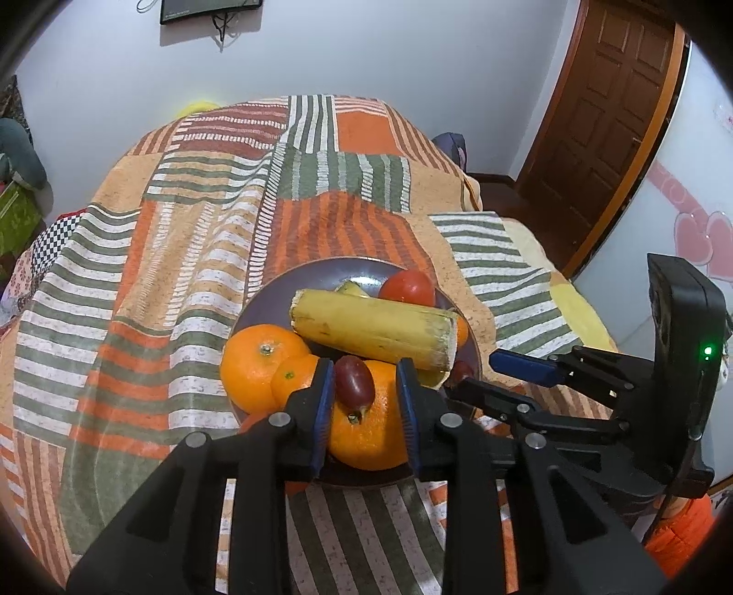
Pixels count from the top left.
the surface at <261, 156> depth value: 381 mm
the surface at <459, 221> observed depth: 351 mm
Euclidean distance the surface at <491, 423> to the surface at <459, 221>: 258 mm
